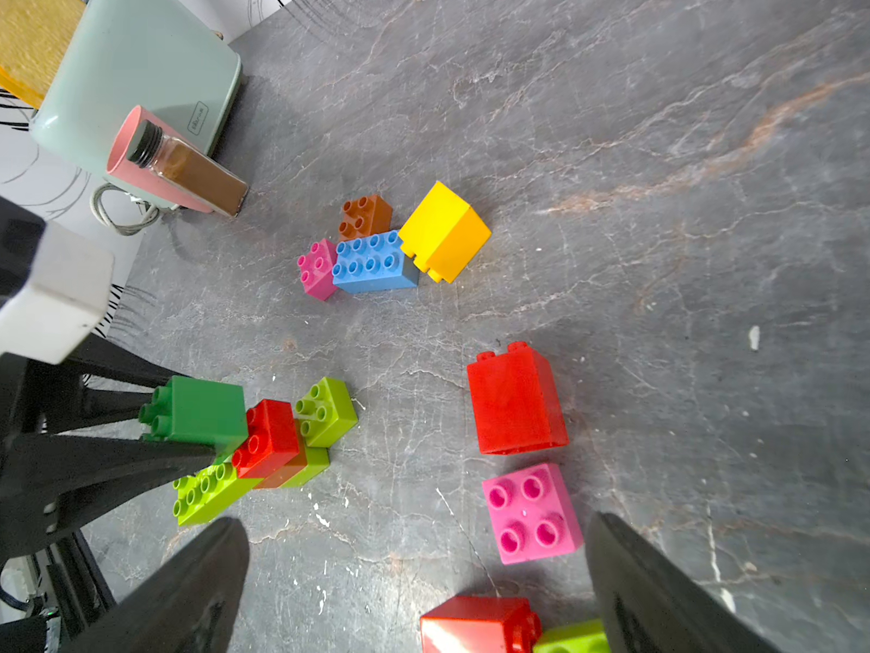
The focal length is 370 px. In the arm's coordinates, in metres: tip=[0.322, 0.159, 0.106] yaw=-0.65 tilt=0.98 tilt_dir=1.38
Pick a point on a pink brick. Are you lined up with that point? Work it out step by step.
Pink brick: pixel (532, 511)
Where the gripper would land, going straight down: (520, 513)
Error right in the picture ≈ 0.005 m
Error up in the picture ≈ 0.001 m
Picture right, in the arm's axes = (cos(yaw), sin(yaw)) = (cos(-0.65), sin(-0.65)) = (0.796, -0.605)
Picture up, in the arm's axes = (-sin(yaw), cos(yaw)) = (0.605, 0.796)
Move = error right × picture right + error up × picture up = 0.005 × (0.796, -0.605) + 0.001 × (0.605, 0.796) = (0.005, -0.002) m
Target = tip + move = (0.322, 0.159) + (0.005, -0.002) = (0.327, 0.157) m
Distance to move = √(0.005² + (-0.002)²) = 0.005 m
Lined up (within 0.02 m)? 0.005 < 0.02, so yes
